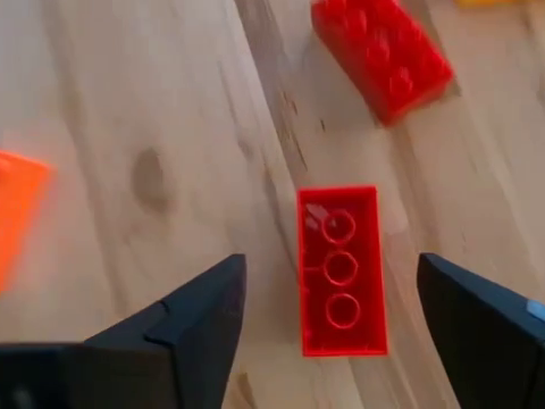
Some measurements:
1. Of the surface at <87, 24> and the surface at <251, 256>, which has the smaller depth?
The surface at <251, 256>, I think.
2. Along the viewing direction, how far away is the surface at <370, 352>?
Around 13.2 cm.
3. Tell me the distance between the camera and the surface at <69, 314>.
The depth is 17.6 cm.
